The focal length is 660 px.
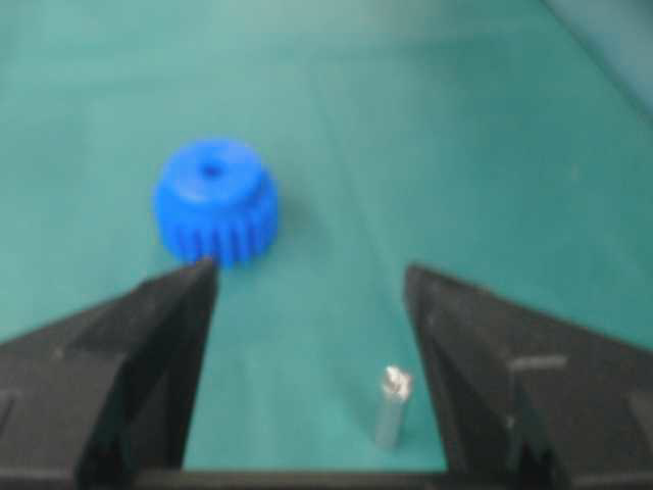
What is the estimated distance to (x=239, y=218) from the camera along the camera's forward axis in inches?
13.36

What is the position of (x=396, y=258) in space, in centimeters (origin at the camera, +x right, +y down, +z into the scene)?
(4.1, 0.2, 36.4)

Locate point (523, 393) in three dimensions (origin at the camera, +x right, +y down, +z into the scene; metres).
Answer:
(0.029, 0.020, 0.095)

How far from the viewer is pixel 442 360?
5.45 inches

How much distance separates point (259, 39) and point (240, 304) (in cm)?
25.8

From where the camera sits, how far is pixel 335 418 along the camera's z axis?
11.76 inches

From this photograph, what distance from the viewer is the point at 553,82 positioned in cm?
48.4

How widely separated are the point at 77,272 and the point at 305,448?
157mm

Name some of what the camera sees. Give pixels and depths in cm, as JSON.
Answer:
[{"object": "shaft", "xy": [393, 407], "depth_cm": 26.7}, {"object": "gear", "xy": [215, 200], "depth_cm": 32.9}]

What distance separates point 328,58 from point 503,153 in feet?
0.510

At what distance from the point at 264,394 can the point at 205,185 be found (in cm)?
10.9

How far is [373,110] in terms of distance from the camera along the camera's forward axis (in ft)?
1.491

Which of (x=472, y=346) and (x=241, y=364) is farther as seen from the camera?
(x=241, y=364)

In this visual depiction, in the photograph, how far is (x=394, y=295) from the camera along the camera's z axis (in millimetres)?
346

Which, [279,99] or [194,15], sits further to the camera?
[194,15]

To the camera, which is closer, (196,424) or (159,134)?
(196,424)

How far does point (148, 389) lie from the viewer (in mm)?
104

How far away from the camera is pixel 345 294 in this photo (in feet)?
1.136
